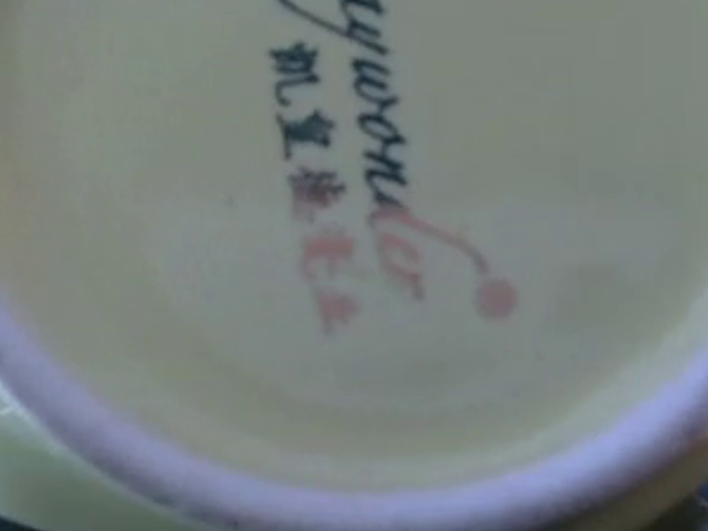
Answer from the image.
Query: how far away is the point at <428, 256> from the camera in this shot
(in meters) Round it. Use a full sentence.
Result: The estimated depth of the point at <428, 256> from the camera is 0.07 meters.
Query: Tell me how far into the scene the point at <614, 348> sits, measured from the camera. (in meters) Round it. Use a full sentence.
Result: The estimated depth of the point at <614, 348> from the camera is 0.07 meters.
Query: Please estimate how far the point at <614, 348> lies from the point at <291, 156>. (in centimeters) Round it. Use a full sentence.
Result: A straight line from the point at <614, 348> to the point at <291, 156> would be 3 centimeters long.
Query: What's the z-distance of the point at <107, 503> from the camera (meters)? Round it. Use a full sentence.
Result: The point at <107, 503> sits 0.07 meters from the camera.
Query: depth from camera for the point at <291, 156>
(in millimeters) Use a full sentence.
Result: The camera sees the point at <291, 156> at a depth of 75 millimeters.
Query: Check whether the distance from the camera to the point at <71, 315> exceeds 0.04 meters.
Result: Yes.
